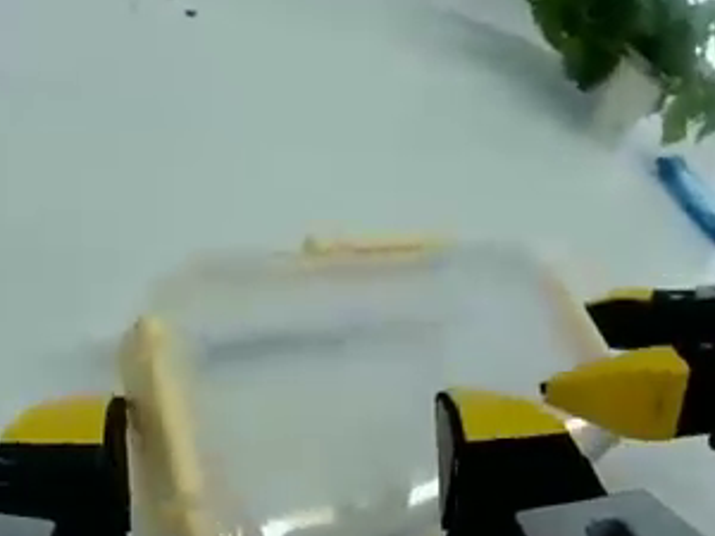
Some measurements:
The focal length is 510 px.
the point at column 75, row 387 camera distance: 7 in
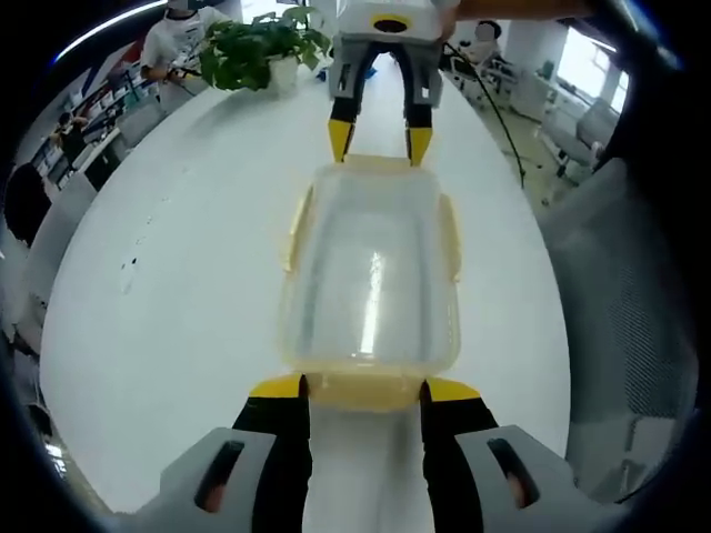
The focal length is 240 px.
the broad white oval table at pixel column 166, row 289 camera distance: 8 in
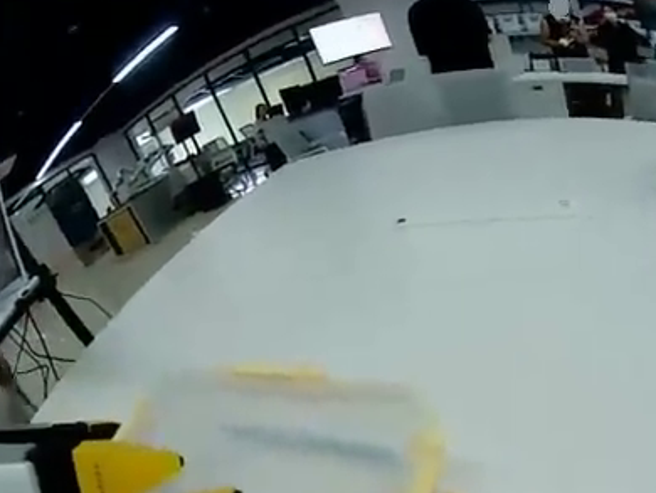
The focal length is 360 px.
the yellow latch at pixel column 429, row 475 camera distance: 6 in
